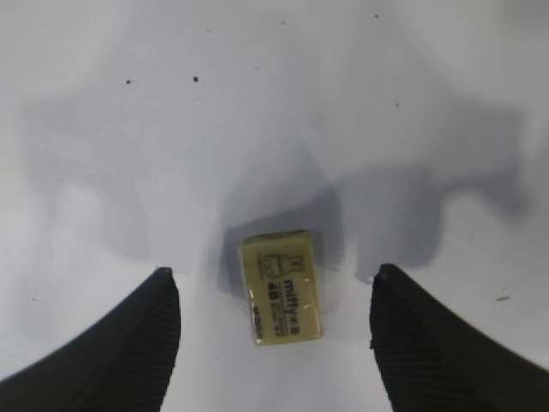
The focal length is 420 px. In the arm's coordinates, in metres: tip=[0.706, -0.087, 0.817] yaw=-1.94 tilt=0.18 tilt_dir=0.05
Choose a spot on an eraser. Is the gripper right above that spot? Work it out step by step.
Eraser: at (282, 286)
Where the gripper would land: (272, 275)
Error right in the image ≈ 0.003 m
Error up in the image ≈ -0.004 m
Image right, in the arm's axes = (cos(yaw), sin(yaw)) = (cos(-1.94), sin(-1.94)) = (-0.361, -0.933)
Image up, in the arm's axes = (-sin(yaw), cos(yaw)) = (0.933, -0.361)
Move = error right × image right + error up × image up = 0.003 × (-0.361, -0.933) + (-0.004) × (0.933, -0.361) = (-0.005, -0.001) m
Goal = tip + move = (0.706, -0.087) + (-0.005, -0.001) = (0.701, -0.088) m
Distance to move = √((-0.005)² + (-0.001)²) = 0.005 m
Lined up (within 0.02 m)? 0.005 < 0.02, so yes
